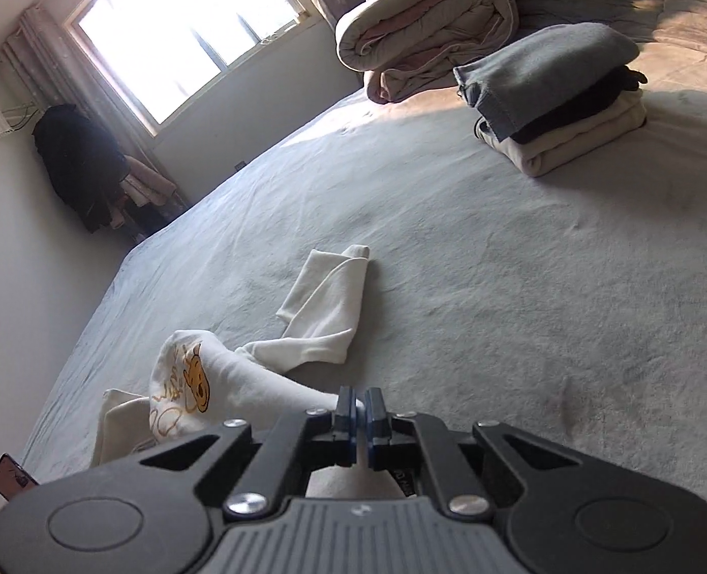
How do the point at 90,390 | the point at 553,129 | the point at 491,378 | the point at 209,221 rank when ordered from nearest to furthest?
the point at 491,378
the point at 553,129
the point at 90,390
the point at 209,221

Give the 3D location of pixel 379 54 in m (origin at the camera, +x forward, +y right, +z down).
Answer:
(0.851, 0.066, -0.606)

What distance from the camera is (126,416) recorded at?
0.390 m

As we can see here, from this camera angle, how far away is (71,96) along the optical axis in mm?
1879

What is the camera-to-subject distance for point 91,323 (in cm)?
130.6

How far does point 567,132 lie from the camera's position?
1.067ft

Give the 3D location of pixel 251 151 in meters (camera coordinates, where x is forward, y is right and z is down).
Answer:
(2.470, -0.710, -0.952)

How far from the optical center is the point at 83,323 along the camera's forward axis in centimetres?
187.0

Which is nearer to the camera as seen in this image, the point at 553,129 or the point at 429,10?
the point at 553,129

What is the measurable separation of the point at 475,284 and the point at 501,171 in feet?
0.592

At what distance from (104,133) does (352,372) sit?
8.694ft

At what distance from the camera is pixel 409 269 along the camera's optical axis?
375mm

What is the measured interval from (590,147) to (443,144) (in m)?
0.248

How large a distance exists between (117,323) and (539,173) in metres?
1.128

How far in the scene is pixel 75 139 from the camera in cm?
188.4

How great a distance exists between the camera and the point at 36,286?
163.2 cm

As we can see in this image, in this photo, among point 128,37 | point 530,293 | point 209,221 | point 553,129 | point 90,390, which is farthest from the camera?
point 128,37

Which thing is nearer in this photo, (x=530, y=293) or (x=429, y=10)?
(x=530, y=293)

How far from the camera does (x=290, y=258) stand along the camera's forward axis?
1.806 feet

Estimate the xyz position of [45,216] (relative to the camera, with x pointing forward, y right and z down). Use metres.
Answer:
(1.859, -2.033, -0.494)

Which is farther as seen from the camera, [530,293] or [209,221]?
[209,221]

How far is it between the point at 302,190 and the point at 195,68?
7.216 ft

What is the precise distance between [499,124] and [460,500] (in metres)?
0.361
